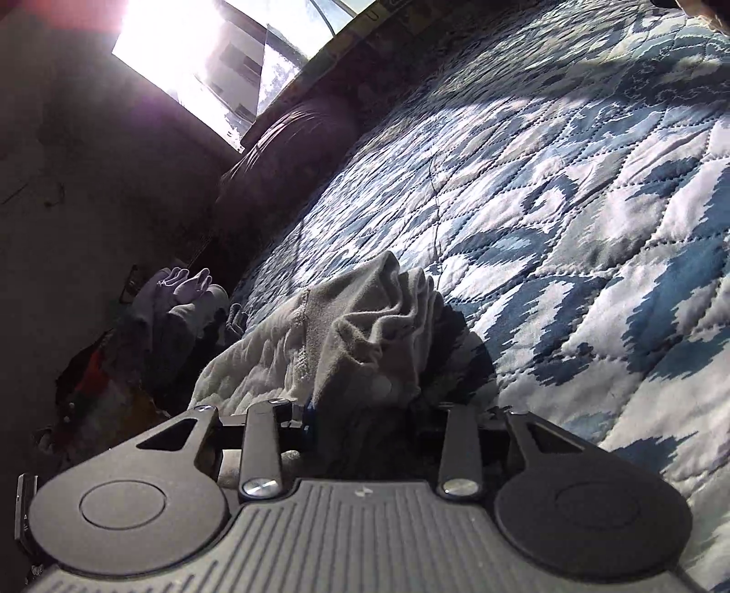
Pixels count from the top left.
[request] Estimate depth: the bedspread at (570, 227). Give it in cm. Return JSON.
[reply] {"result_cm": 14.0}
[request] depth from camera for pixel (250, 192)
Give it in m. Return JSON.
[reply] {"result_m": 1.153}
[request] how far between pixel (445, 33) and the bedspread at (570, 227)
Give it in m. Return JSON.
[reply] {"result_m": 1.528}
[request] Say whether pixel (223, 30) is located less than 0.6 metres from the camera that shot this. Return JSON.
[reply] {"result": false}
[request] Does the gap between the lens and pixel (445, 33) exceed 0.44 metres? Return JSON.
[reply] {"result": true}
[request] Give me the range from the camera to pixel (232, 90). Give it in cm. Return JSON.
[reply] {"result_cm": 139.1}
